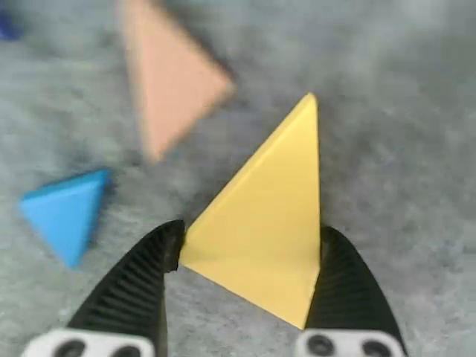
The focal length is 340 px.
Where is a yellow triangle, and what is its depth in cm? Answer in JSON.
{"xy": [268, 222], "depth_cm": 11.1}
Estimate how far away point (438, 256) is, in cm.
11.7
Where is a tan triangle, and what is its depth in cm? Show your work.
Pixel: (167, 97)
Opposite edges: (131, 81), (219, 65)
Span in the image = √((219 − 131)² + (81 − 65)²) = 89 px
True span ≈ 2.6 cm
Distance from the camera = focal length × true span ÷ span in the image = 340 × 2.6 ÷ 89 = 9.9 cm
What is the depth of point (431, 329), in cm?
13.6
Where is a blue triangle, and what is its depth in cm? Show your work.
Pixel: (63, 212)
Opposite edges: (23, 197), (94, 220)
Span in the image = √((94 − 23)² + (220 − 197)²) = 75 px
True span ≈ 2.5 cm
Distance from the camera = focal length × true span ÷ span in the image = 340 × 2.5 ÷ 75 = 11.3 cm
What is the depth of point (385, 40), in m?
0.08
